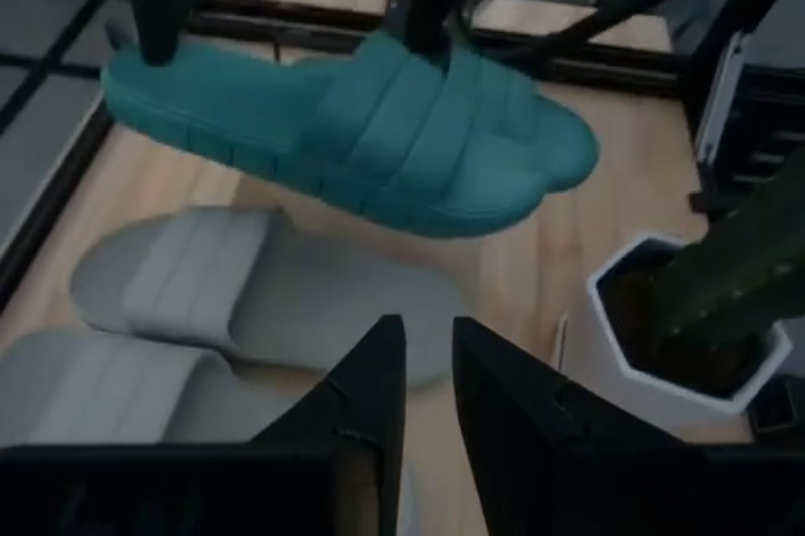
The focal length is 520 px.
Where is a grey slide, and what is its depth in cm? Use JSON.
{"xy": [207, 276], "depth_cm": 29.8}
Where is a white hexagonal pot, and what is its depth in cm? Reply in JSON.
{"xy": [666, 403], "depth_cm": 36.1}
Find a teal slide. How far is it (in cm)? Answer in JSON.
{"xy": [432, 149], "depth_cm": 25.5}
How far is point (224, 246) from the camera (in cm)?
30.8
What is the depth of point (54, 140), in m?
1.736
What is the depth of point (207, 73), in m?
0.314
